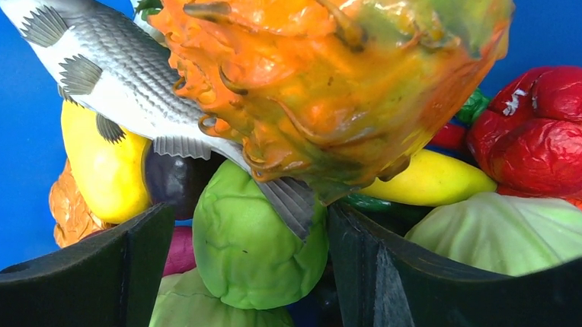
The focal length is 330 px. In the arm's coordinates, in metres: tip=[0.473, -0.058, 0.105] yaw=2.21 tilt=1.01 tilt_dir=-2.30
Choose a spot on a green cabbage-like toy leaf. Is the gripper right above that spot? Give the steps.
Green cabbage-like toy leaf: at (510, 235)
Where the gripper would land: (249, 210)
Gap right in the picture: about 0.102 m
Gap up in the picture: about -0.009 m
Picture right, in the arm's axes = (cos(yaw), sin(yaw)) = (cos(2.21), sin(2.21)) = (-0.597, 0.803)
Picture up, in the arm's axes = (-sin(yaw), cos(yaw)) = (-0.803, -0.597)
Move = gap right * picture right + gap up * picture up = 0.102 * (-0.597, 0.803) + (-0.009) * (-0.803, -0.597) = (-0.054, 0.087) m
New position = tip + move = (0.473, -0.058) + (-0.054, 0.087) = (0.419, 0.029) m
Distance to move = sqrt((-0.054)^2 + 0.087^2) = 0.102 m
Lined up (within 0.02 m)? 0.102 >= 0.02, so no
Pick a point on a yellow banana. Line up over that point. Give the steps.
Yellow banana: at (441, 180)
Where the gripper would land: (249, 210)
Gap right in the picture: about 0.086 m
Gap up in the picture: about 0.013 m
Picture right, in the arm's axes = (cos(yaw), sin(yaw)) = (cos(2.21), sin(2.21)) = (-0.597, 0.803)
Picture up, in the arm's axes = (-sin(yaw), cos(yaw)) = (-0.803, -0.597)
Move = gap right * picture right + gap up * picture up = 0.086 * (-0.597, 0.803) + 0.013 * (-0.803, -0.597) = (-0.062, 0.061) m
New position = tip + move = (0.473, -0.058) + (-0.062, 0.061) = (0.411, 0.003) m
Distance to move = sqrt((-0.062)^2 + 0.061^2) = 0.087 m
Lined up before the move (within 0.02 m)? 0.087 >= 0.02, so no
